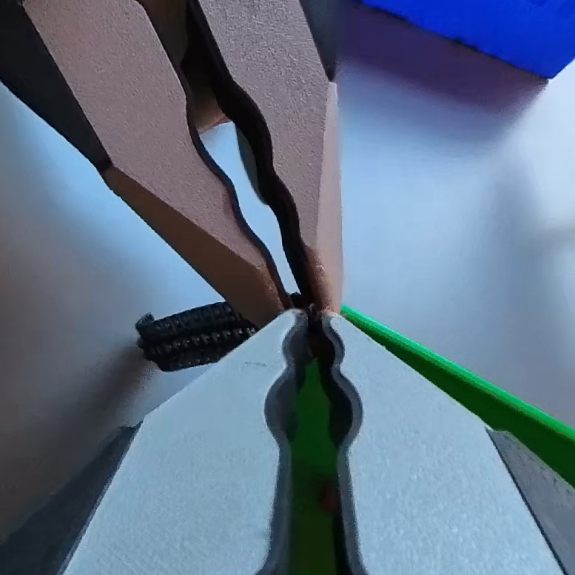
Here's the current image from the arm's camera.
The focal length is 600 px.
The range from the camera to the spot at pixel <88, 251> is 290 millimeters.
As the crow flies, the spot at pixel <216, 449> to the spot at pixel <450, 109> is 416 millimeters.
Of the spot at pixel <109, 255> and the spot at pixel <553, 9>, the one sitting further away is the spot at pixel <553, 9>.
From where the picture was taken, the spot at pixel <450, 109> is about 455 millimeters away.
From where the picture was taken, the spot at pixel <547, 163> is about 467 millimeters away.
